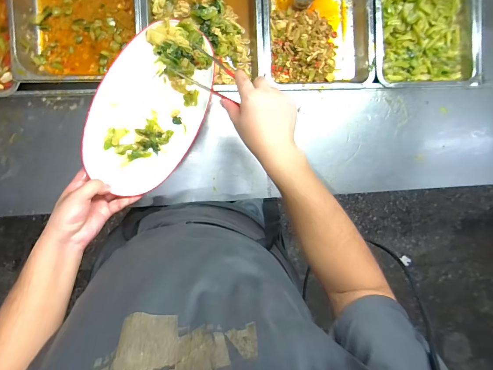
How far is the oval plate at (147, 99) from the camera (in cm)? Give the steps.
Edge pixels: (160, 22), (117, 195)
Physical size ≈ 32.4 cm
Size in the image = √((160 - 117)² + (195 - 22)²) = 178 px
Focal length ≈ 280 px
Distance = focal length × physical size / size in the image = 280 × 32.4 / 178 = 51.0 cm
